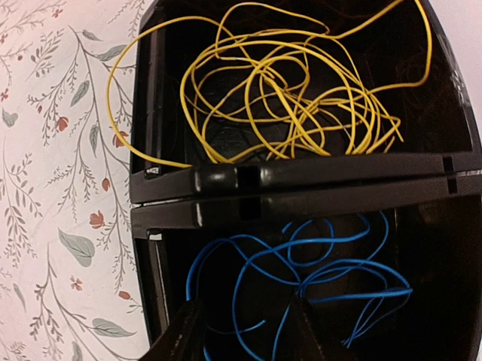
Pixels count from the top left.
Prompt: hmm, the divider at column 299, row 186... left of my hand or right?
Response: Right

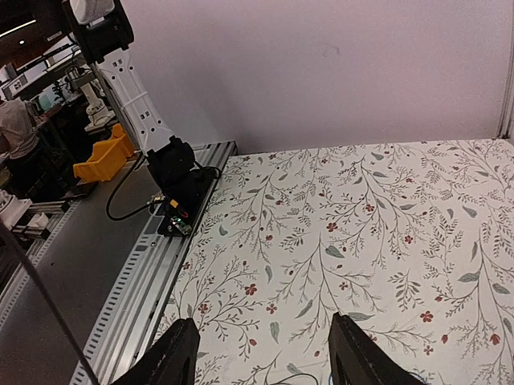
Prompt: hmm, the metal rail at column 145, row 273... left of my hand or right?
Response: Left

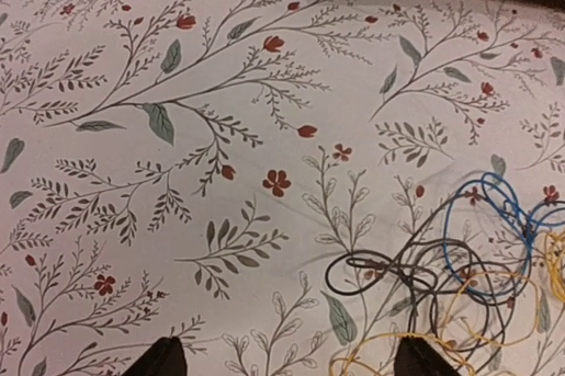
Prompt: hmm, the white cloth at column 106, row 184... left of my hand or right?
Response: Left

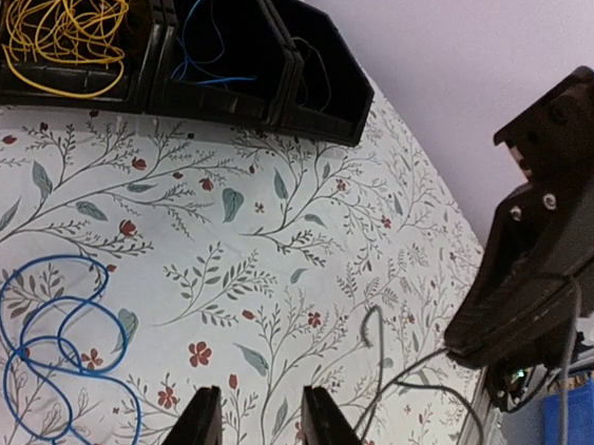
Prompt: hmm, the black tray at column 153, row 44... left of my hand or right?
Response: Left

